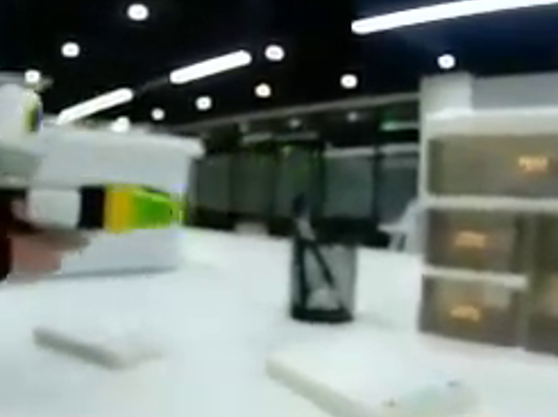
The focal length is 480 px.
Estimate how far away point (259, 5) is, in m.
4.140
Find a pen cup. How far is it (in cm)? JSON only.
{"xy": [323, 275], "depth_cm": 52.8}
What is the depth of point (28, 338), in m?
0.412
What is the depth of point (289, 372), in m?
0.342
